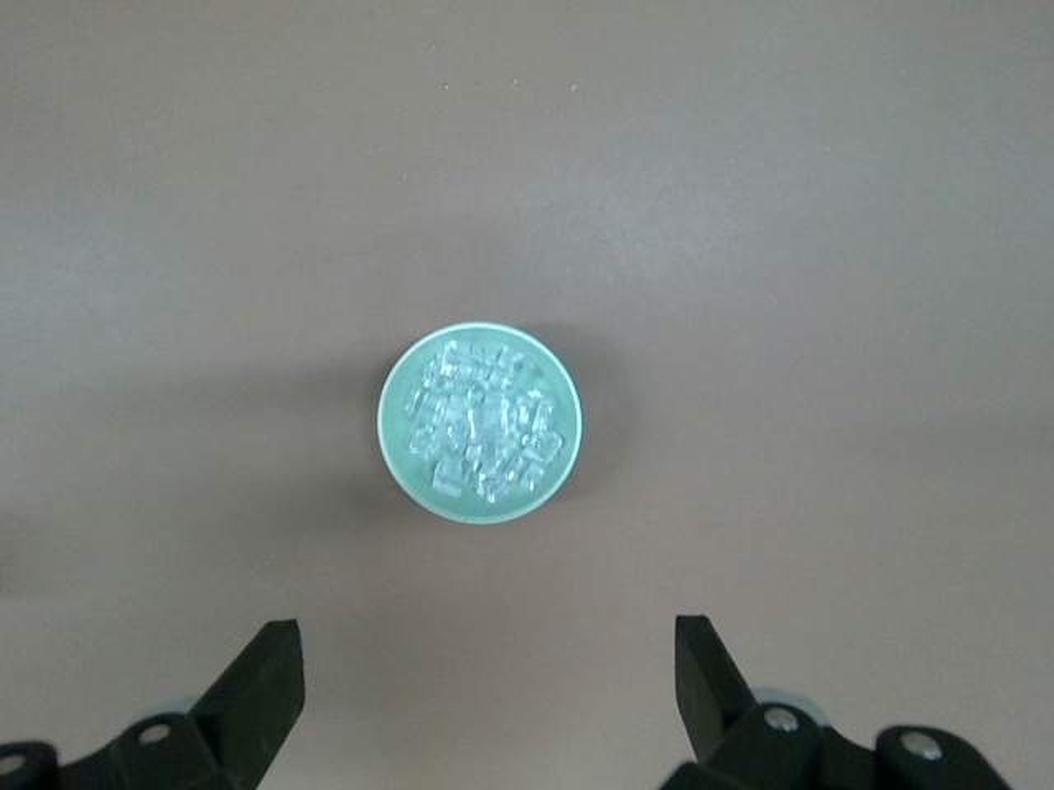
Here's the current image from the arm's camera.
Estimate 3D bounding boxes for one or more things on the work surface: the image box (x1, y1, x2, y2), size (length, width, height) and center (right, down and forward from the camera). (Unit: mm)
- mint green bowl: [377, 323, 583, 525]; [136, 133, 46]; [-32, 17, 450] mm

